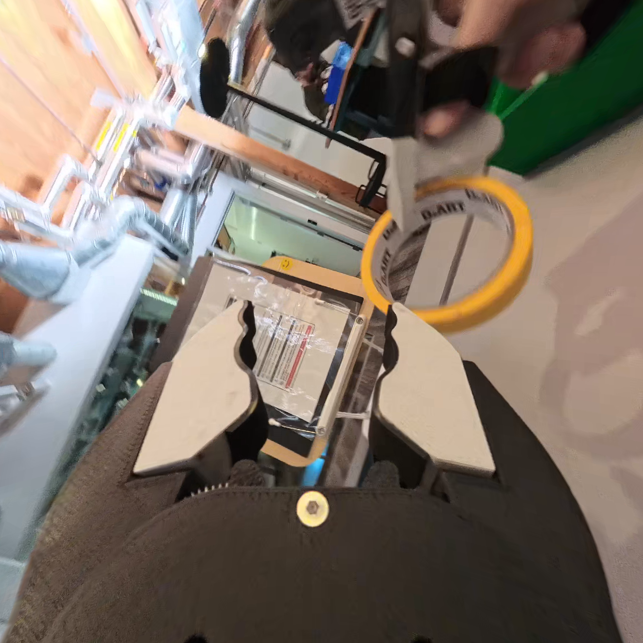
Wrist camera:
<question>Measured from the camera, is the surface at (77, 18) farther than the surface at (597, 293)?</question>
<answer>Yes.</answer>
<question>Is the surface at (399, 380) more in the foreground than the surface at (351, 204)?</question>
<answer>Yes.</answer>
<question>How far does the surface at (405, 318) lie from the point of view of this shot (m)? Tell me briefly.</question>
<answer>It's roughly 0.11 m from the lens.</answer>
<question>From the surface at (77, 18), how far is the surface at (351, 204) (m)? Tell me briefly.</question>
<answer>Roughly 2.48 m.</answer>
